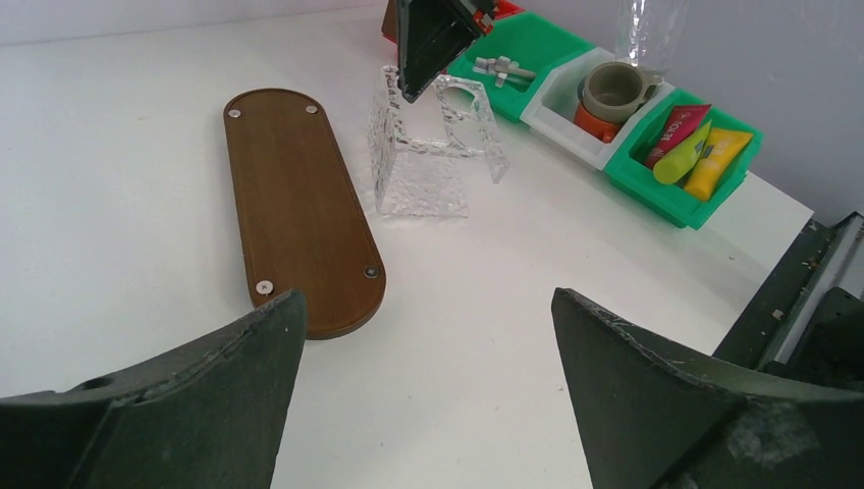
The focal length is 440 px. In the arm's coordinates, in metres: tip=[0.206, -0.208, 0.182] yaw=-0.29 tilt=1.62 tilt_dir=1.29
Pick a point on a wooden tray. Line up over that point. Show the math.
Wooden tray: at (310, 252)
Where the gripper would land: (374, 460)
Error right in the image ≈ -0.065 m
Error up in the image ≈ 0.141 m
Image right, in the arm's axes = (cos(yaw), sin(yaw)) = (cos(-0.29), sin(-0.29)) = (0.958, -0.286)
Image up, in the arm's axes = (-sin(yaw), cos(yaw)) = (0.286, 0.958)
Move = error right · image right + error up · image up = -0.065 · (0.958, -0.286) + 0.141 · (0.286, 0.958) = (-0.022, 0.154) m
Target = tip + move = (0.206, -0.208) + (-0.022, 0.154) = (0.184, -0.054) m
Distance to move = √((-0.022)² + 0.154²) = 0.156 m
Lined up to begin with (within 0.02 m)? 0.156 ≥ 0.02, so no
